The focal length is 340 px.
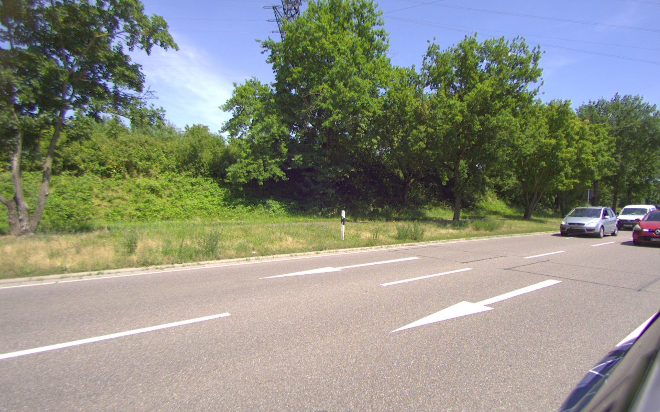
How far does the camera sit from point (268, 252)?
9681 mm

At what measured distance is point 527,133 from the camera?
736 inches

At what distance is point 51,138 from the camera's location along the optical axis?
8.88 metres

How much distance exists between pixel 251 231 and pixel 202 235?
5.99 feet

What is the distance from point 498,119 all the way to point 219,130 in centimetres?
1616

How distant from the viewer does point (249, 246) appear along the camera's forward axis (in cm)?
976

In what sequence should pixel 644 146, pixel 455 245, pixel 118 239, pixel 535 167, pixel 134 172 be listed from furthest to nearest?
pixel 644 146 → pixel 535 167 → pixel 134 172 → pixel 455 245 → pixel 118 239

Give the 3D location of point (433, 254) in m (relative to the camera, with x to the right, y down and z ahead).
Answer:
(3.25, 1.53, 10.27)

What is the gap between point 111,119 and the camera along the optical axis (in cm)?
915

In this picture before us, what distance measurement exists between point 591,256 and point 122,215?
59.2 feet

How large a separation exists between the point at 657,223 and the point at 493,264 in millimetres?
10015

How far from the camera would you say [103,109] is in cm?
955

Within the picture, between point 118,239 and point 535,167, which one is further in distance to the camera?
point 535,167

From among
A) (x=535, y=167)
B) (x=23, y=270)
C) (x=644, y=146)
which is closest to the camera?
(x=23, y=270)

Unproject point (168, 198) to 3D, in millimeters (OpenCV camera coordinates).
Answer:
(-8540, -201, 18536)

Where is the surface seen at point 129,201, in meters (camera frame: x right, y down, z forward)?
(-9.69, -0.05, 16.86)

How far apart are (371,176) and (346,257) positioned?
24.0 m

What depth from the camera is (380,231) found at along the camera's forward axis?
48.7ft

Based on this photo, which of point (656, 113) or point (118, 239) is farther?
point (656, 113)

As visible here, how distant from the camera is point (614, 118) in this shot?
39.0 metres

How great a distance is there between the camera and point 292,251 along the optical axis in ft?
33.4

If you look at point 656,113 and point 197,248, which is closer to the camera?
point 197,248

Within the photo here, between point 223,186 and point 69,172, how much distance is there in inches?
324
